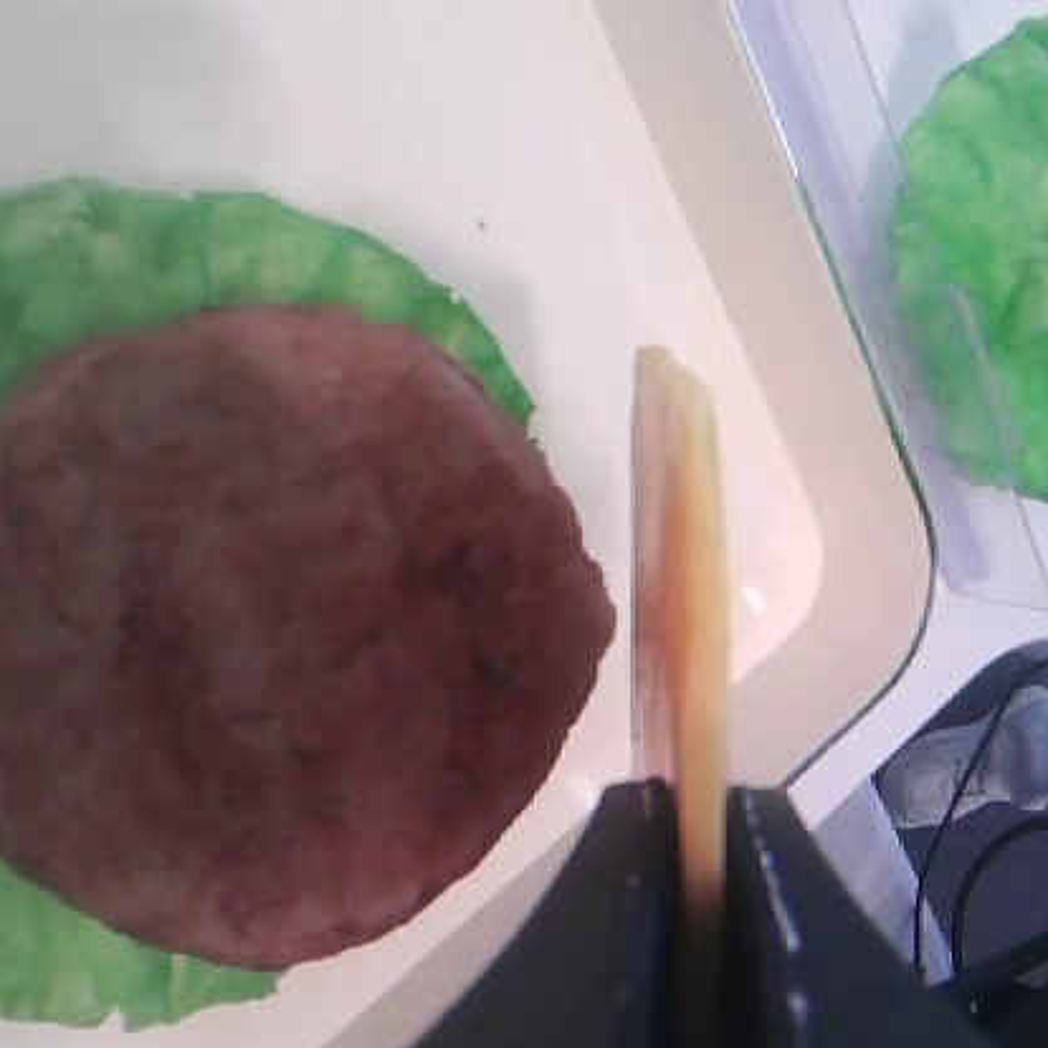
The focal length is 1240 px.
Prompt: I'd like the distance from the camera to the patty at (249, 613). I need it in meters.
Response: 0.160 m

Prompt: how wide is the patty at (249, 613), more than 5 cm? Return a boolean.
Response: True

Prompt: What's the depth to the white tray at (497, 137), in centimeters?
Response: 20.8 cm

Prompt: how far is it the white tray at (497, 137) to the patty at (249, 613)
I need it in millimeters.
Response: 94 mm

